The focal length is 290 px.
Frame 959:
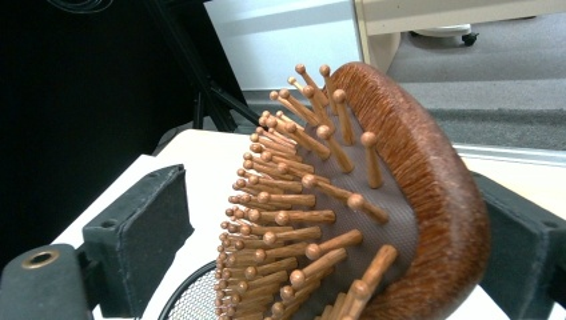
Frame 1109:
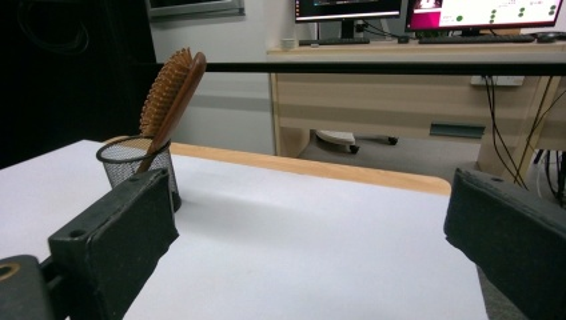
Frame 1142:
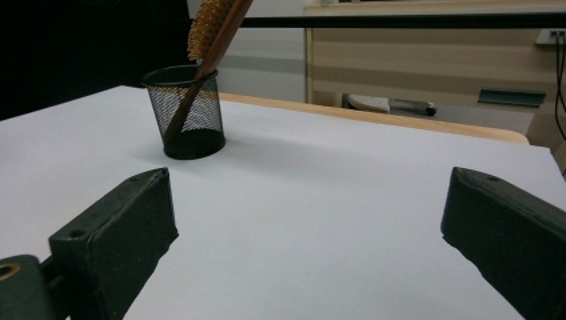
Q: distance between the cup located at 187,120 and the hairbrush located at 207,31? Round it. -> 0.1 meters
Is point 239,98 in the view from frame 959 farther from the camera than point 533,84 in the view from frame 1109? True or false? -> true
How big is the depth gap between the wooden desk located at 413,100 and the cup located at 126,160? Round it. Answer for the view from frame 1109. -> 1.0 meters
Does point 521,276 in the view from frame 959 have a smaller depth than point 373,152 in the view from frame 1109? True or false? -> true
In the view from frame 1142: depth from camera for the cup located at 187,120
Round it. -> 0.3 meters
